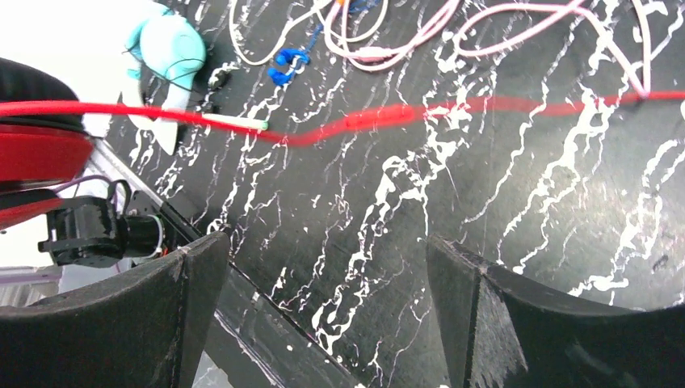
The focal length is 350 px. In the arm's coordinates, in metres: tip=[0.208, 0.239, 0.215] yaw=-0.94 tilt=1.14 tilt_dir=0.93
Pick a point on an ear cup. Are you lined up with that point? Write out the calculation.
Ear cup: at (27, 85)
Spot straight below the gripper: (450, 249)
Gap right in the picture ≈ -0.057 m
Gap up in the picture ≈ 0.048 m
Picture right, in the arm's axes = (cos(yaw), sin(yaw)) = (cos(-0.94), sin(-0.94)) = (0.590, -0.808)
Picture up, in the arm's axes = (-sin(yaw), cos(yaw)) = (0.808, 0.590)
Move = gap right × picture right + gap up × picture up = -0.057 × (0.590, -0.808) + 0.048 × (0.808, 0.590) = (0.005, 0.074) m
Target = tip + move = (0.208, 0.239) + (0.005, 0.074) = (0.213, 0.313) m
Length of the move = √(0.005² + 0.074²) = 0.074 m
Lined up (within 0.02 m)? 0.074 ≥ 0.02, so no
